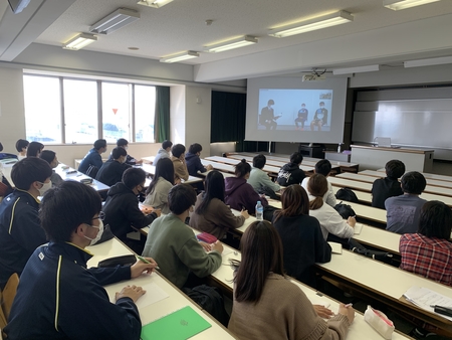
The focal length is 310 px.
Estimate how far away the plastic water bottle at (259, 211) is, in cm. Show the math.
Endpoints: (259, 201), (259, 220)
True size ≈ 20.7 cm
Apparent size = 220 − 201 = 19 px
Distance = focal length × true size / apparent size = 310 × 20.7 / 19 = 337.7 cm
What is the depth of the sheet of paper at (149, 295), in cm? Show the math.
Endpoints: (135, 304), (164, 291)
True size ≈ 17.8 cm
Apparent size = √((164 − 135)² + (304 − 291)²) = 32 px
Distance = focal length × true size / apparent size = 310 × 17.8 / 32 = 172.4 cm
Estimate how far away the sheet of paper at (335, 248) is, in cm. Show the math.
Endpoints: (329, 245), (341, 245)
True size ≈ 9.8 cm
Apparent size = 341 − 329 = 12 px
Distance = focal length × true size / apparent size = 310 × 9.8 / 12 = 253.2 cm
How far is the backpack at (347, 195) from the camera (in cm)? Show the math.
Endpoints: (335, 195), (358, 199)
True size ≈ 31.9 cm
Apparent size = √((358 − 335)² + (199 − 195)²) = 23 px
Distance = focal length × true size / apparent size = 310 × 31.9 / 23 = 430.0 cm
